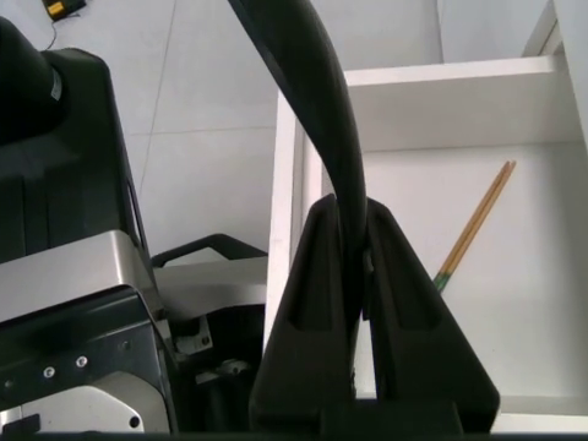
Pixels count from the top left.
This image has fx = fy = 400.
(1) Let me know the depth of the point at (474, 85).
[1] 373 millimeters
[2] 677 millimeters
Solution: 1
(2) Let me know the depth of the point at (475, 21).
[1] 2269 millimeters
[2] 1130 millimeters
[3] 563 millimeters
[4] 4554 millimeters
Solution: 3
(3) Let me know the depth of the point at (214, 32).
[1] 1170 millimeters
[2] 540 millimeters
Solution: 1
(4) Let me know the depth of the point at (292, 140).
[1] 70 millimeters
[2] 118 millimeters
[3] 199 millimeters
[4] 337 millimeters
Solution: 4
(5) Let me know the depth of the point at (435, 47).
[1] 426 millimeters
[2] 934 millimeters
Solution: 2
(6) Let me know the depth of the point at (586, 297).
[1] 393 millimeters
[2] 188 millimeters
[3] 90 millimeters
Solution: 1
